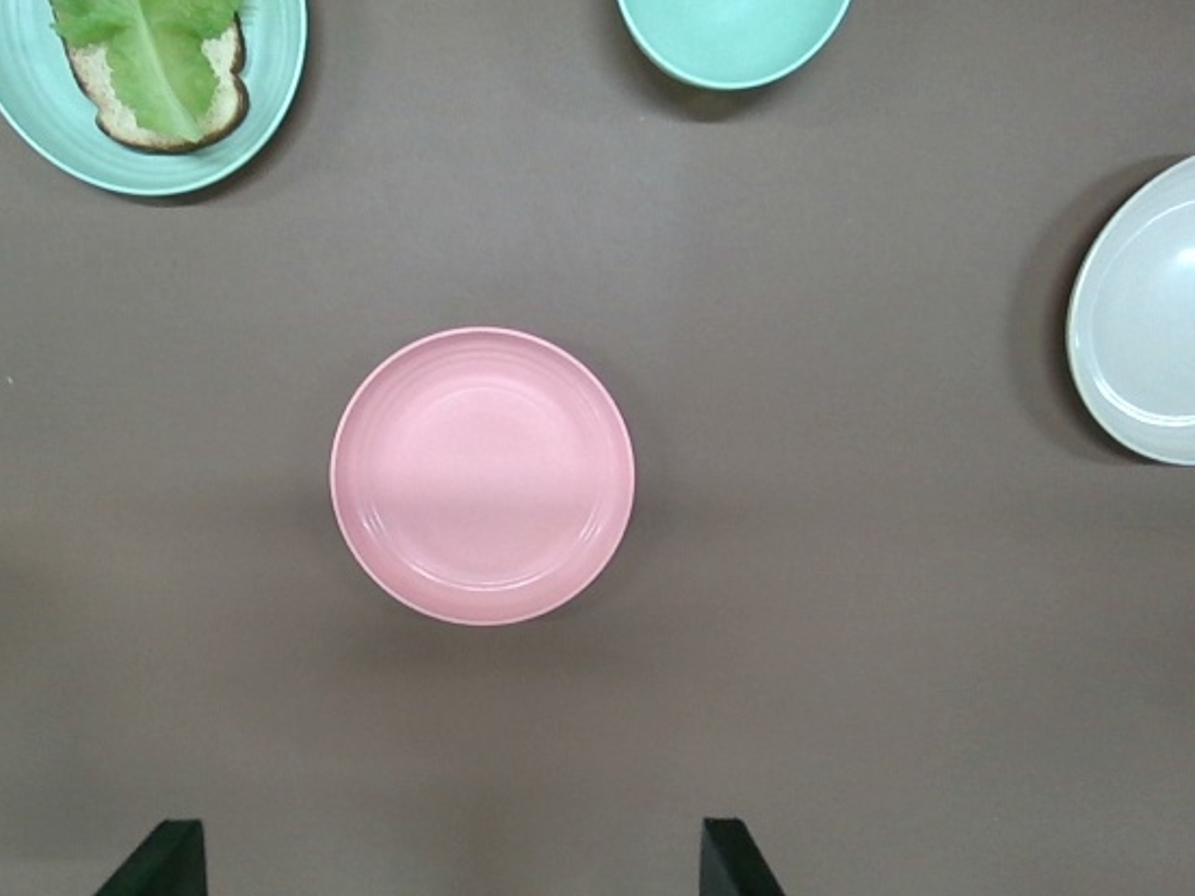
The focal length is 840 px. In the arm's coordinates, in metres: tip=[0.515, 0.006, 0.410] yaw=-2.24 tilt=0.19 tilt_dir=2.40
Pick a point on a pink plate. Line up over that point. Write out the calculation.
Pink plate: at (481, 472)
Where the gripper would land: (501, 444)
Error right in the picture ≈ -0.014 m
Error up in the picture ≈ -0.019 m
Picture right, in the arm's axes = (cos(yaw), sin(yaw)) = (cos(-2.24), sin(-2.24)) = (-0.620, -0.784)
Picture up, in the arm's axes = (-sin(yaw), cos(yaw)) = (0.784, -0.620)
Move = error right × picture right + error up × picture up = -0.014 × (-0.620, -0.784) + (-0.019) × (0.784, -0.620) = (-0.006, 0.023) m
New position = tip + move = (0.515, 0.006) + (-0.006, 0.023) = (0.509, 0.029) m
Distance to move = √((-0.006)² + 0.023²) = 0.024 m
Lined up already (within 0.02 m)? 0.024 ≥ 0.02, so no
